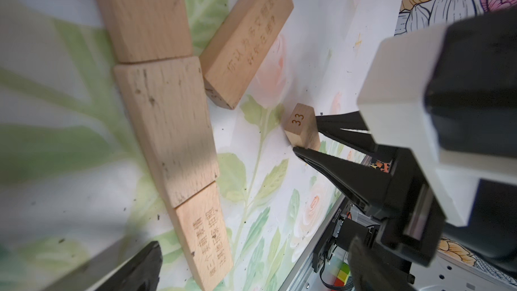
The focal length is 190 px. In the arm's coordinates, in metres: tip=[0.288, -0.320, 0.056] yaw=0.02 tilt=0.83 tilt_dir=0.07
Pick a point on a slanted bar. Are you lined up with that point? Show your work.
Slanted bar: pixel (247, 38)
Going straight down, the gripper lands at: (218, 218)
Gap right in the picture ≈ 0.030 m
Gap up in the picture ≈ 0.091 m
Picture right, in the arm's axes = (cos(yaw), sin(yaw)) = (cos(0.02), sin(0.02)) = (1.000, 0.020)
Picture up, in the arm's axes = (-sin(yaw), cos(yaw)) = (-0.020, 1.000)
Move = gap right · picture right + gap up · picture up = 0.030 · (1.000, 0.020) + 0.091 · (-0.020, 1.000) = (0.028, 0.092) m
New position = tip + move = (0.288, -0.320) + (0.028, 0.092) = (0.316, -0.228) m
Distance to move = √(0.028² + 0.092²) = 0.096 m
Lined up (within 0.02 m)? 0.096 ≥ 0.02, so no
